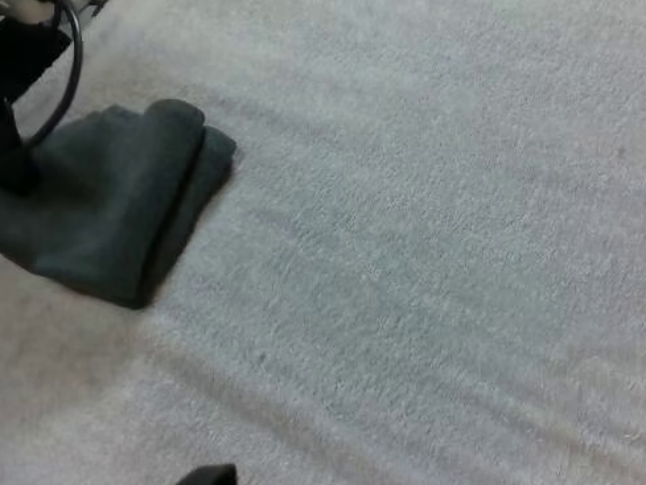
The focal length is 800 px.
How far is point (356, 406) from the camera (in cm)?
47.8
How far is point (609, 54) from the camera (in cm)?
54.9
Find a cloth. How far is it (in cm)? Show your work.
Pixel: (106, 223)
Edges: (53, 278), (163, 101)
Size in pixels = √((163 − 53)² + (278 − 101)²) = 208 px
Real size ≈ 14.7 cm
Depth = focal length × real size ÷ size in pixels = 800 × 14.7 ÷ 208 = 56.5 cm
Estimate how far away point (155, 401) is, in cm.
52.5
